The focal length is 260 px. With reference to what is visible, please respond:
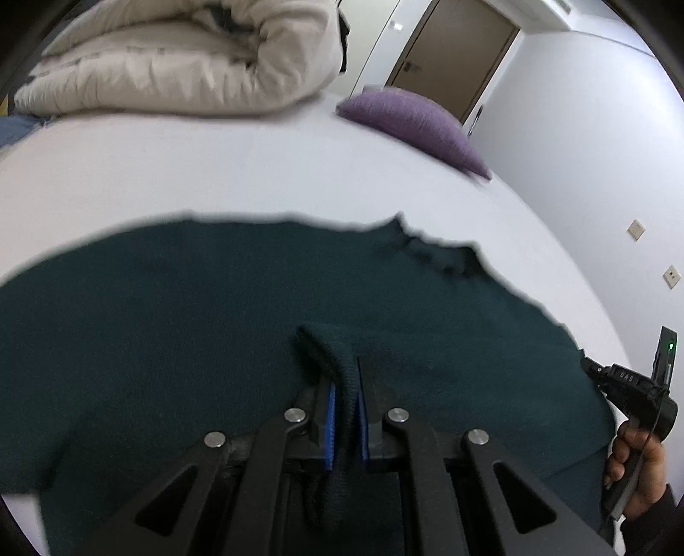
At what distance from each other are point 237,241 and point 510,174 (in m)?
2.033

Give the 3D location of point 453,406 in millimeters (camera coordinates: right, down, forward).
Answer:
(57, 56, 118)

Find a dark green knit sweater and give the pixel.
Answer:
[193, 308]

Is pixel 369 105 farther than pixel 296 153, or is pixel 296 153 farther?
pixel 369 105

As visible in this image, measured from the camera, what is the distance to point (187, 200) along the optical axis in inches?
6.30

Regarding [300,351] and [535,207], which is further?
[535,207]

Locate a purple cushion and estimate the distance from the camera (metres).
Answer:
[419, 124], 0.487 metres

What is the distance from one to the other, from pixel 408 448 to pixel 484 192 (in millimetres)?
612

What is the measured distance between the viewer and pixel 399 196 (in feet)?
0.936

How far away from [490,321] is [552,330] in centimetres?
12.4

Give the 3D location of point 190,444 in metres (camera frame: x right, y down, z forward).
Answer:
(-0.055, 0.053, 0.072)

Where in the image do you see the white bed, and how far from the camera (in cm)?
(257, 171), 21.6 cm

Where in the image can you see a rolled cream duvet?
(180, 56)

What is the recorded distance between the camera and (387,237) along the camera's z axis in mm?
201

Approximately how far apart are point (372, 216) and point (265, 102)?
241 mm

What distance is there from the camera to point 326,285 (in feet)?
0.481

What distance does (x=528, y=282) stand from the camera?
0.959 feet

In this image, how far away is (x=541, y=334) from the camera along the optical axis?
0.693 ft

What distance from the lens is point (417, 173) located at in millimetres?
384

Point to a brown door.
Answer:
(453, 56)

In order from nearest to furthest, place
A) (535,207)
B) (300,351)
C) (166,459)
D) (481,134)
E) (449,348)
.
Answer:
1. (166,459)
2. (300,351)
3. (449,348)
4. (535,207)
5. (481,134)

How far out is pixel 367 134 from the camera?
0.450 metres
